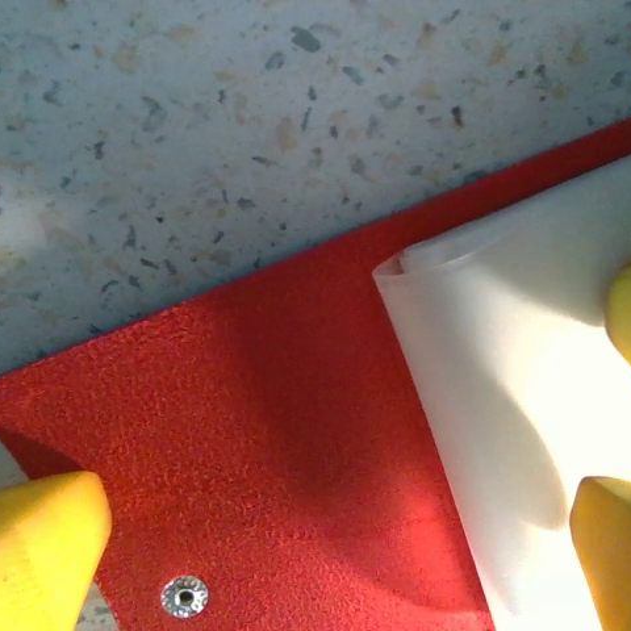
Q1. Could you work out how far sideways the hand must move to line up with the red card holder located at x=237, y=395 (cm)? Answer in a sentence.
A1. For the fingers to line up with the red card holder located at x=237, y=395, the hand should shift 1.8 cm to the left.

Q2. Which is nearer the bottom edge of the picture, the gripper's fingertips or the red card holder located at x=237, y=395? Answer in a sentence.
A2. The gripper's fingertips are closer to the bottom edge than the red card holder located at x=237, y=395.

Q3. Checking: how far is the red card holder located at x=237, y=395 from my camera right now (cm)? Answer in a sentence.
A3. The camera depth at the red card holder located at x=237, y=395 is 9.4 cm.

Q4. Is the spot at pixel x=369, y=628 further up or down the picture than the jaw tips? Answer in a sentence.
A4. In the picture, the spot at pixel x=369, y=628 appears further down.

